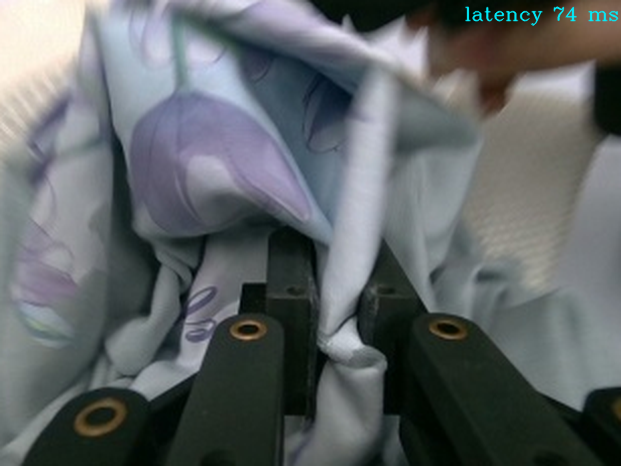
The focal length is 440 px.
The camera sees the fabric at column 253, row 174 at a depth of 9cm.
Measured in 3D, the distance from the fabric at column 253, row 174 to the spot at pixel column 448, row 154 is 6cm.
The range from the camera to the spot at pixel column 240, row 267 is 11cm.
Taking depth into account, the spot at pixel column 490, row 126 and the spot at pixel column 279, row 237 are 18cm apart.
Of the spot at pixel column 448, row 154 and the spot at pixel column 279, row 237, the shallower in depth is the spot at pixel column 279, row 237.
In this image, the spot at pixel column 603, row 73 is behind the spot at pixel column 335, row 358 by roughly 8cm.
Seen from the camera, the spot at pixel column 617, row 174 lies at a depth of 22cm.
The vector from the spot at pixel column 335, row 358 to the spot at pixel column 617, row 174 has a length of 21cm.
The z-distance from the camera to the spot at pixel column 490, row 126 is 24cm.
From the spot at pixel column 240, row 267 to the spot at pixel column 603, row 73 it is 14cm.
